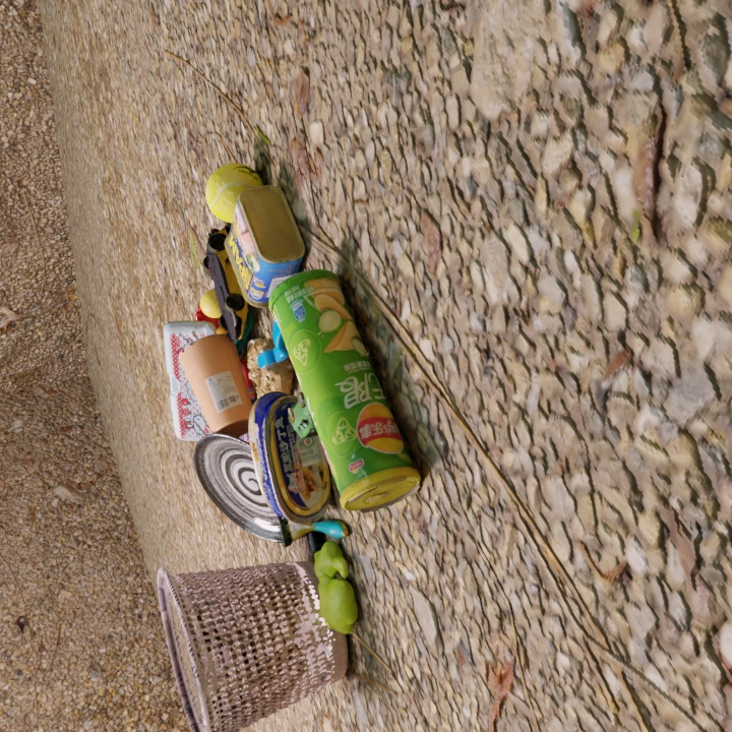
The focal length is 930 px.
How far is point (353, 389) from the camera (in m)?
0.795
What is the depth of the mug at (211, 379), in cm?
120.6
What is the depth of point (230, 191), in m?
1.000
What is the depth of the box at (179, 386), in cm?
139.6
